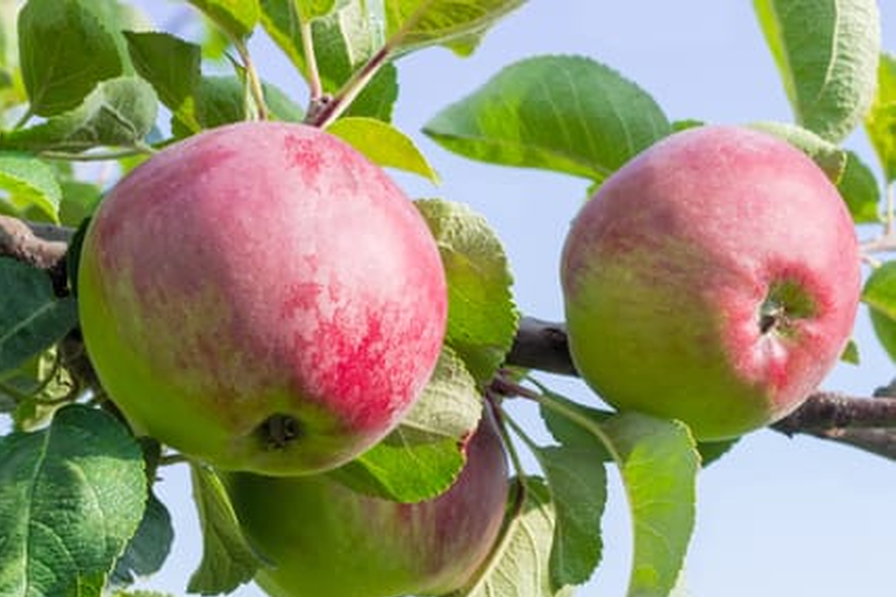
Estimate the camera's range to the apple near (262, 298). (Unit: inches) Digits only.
21.6

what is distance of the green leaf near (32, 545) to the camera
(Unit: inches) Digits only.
22.0

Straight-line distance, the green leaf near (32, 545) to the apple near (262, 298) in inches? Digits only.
2.9

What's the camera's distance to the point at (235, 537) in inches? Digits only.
26.7

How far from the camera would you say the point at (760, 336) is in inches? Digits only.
25.2

